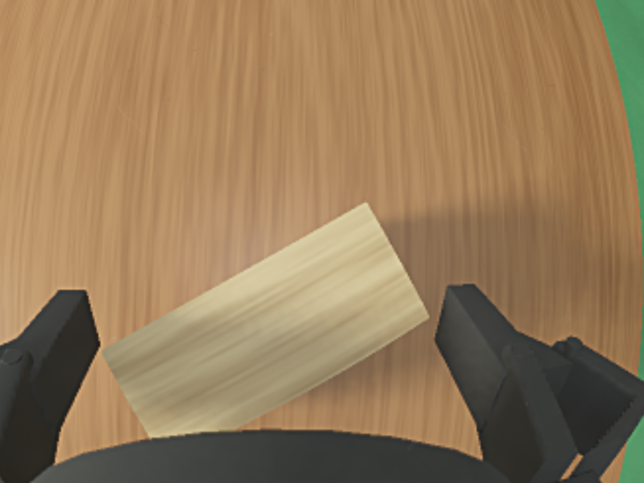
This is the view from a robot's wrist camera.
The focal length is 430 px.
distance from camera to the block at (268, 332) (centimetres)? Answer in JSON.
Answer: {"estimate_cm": 10.4}
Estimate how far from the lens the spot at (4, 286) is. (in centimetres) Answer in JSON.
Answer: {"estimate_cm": 14.1}
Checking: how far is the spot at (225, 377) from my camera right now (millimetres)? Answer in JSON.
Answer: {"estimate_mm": 101}
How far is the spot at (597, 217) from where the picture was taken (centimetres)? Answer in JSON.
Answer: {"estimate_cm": 17.7}
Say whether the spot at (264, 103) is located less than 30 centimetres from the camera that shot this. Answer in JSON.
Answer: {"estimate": true}
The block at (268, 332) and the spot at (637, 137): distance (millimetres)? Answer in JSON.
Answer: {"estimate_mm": 220}
